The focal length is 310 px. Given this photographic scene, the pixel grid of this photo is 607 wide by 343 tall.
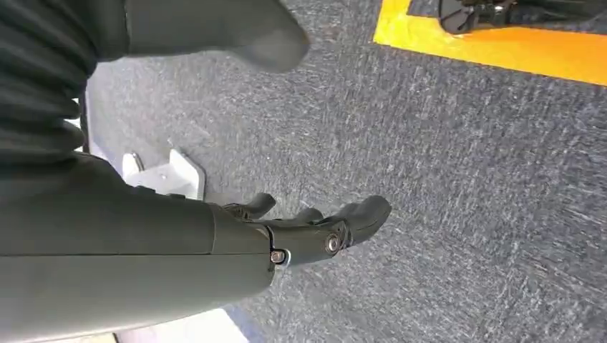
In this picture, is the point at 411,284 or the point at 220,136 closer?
the point at 411,284

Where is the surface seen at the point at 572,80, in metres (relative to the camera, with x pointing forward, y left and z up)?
(0.408, -0.357, 0.124)

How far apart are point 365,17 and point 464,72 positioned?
0.227 meters

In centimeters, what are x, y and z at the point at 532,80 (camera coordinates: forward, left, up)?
(43.6, -32.6, 13.3)

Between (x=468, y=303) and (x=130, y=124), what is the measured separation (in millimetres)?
1751

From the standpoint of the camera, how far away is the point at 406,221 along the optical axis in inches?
24.15

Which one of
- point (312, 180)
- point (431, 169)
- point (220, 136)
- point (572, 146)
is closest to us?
point (572, 146)

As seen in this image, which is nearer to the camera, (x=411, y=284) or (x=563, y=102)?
(x=563, y=102)

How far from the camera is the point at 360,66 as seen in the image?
631mm

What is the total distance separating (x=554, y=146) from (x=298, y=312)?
2.437ft

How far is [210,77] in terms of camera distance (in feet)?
3.423

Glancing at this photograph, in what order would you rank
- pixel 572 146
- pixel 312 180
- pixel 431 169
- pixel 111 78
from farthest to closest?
pixel 111 78, pixel 312 180, pixel 431 169, pixel 572 146

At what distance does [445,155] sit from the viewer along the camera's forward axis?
539 mm

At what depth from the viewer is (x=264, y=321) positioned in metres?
1.033

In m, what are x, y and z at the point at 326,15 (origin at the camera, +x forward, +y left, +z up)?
(0.668, -0.049, 0.344)

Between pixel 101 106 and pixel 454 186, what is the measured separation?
2236mm

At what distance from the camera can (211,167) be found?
3.700 ft

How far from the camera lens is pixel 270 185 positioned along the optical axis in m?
0.902

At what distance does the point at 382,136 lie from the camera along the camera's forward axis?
0.622 metres

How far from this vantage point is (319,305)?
83.4 cm

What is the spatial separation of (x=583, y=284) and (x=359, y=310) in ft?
1.424

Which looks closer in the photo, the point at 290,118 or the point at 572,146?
the point at 572,146

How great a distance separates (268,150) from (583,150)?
67.4 cm
